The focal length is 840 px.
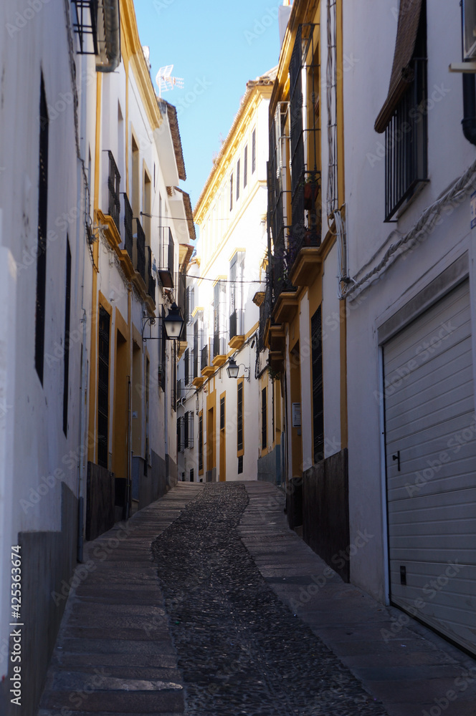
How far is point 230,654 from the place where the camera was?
542 cm

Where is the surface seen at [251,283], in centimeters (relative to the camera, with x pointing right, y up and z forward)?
(39, 207, 2317)

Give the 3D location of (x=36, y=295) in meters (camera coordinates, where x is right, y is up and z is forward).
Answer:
(-0.96, 0.30, 4.03)

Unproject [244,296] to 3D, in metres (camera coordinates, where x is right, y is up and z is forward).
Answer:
(0.20, 1.78, 24.08)

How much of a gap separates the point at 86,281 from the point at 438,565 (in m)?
4.97

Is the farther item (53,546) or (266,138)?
(266,138)

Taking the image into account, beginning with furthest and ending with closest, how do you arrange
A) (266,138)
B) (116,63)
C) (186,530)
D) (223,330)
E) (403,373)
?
(223,330) → (266,138) → (186,530) → (116,63) → (403,373)

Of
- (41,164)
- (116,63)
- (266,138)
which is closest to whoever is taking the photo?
(41,164)

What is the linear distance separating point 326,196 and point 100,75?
329cm

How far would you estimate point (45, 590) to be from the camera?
436 centimetres

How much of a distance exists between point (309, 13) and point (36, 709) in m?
9.75

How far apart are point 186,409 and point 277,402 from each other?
17.3m

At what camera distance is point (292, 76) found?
12352mm

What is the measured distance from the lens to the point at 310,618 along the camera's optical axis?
21.2 feet

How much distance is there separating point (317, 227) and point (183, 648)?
20.5ft

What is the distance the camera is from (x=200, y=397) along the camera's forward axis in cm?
3200

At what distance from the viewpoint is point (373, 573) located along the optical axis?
7090 mm

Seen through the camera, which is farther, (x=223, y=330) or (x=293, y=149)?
(x=223, y=330)

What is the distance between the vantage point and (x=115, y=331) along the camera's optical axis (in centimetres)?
1199

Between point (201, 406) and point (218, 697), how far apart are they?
89.5 feet

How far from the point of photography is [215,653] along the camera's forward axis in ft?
17.8

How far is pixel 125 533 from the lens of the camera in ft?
35.4

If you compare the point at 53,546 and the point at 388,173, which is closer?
the point at 53,546
